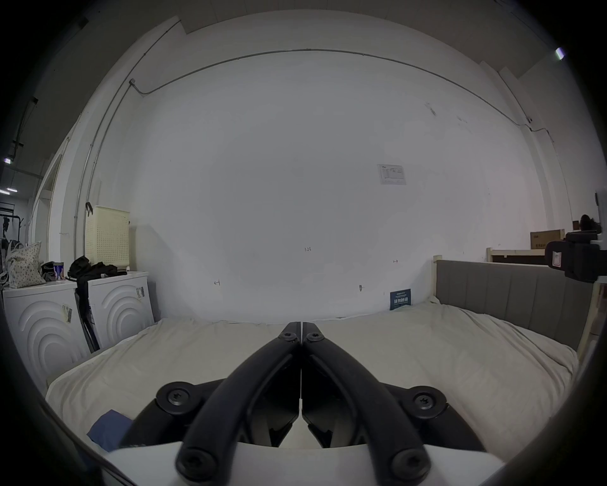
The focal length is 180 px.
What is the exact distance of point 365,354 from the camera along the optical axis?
2.032 ft

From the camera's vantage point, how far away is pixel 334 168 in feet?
3.843

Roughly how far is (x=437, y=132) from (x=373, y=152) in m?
0.851

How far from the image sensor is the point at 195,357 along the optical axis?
0.590 metres

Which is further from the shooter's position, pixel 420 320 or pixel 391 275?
pixel 391 275

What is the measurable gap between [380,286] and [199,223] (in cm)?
135.2

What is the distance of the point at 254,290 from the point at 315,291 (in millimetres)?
397

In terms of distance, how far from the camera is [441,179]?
1176 mm

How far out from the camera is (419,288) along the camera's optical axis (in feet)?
3.741

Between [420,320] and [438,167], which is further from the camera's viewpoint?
[438,167]

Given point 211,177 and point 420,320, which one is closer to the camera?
point 420,320

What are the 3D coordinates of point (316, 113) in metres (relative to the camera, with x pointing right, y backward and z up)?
(0.098, -1.185, 1.033)

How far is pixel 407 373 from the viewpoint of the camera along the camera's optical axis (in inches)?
17.23

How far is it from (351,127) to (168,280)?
1.868 meters

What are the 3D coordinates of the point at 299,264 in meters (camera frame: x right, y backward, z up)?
(-0.028, -1.145, -0.135)

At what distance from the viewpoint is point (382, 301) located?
1136 millimetres

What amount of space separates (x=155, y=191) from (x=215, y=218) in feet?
2.368

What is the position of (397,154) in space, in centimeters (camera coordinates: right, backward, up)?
(73.6, -118.0, 70.6)

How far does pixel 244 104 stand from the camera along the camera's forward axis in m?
1.186

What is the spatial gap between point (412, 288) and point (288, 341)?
4.442ft

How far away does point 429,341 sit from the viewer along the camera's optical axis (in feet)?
1.923
